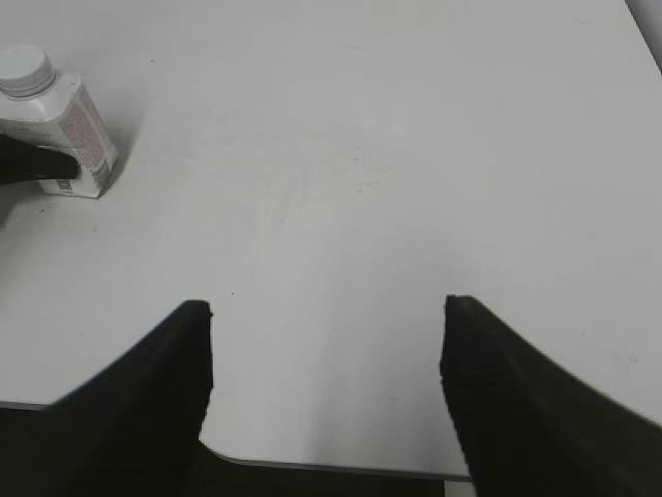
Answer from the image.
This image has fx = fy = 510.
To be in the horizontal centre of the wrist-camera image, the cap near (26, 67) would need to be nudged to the right.
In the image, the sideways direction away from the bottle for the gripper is right.
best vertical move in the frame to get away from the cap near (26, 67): down
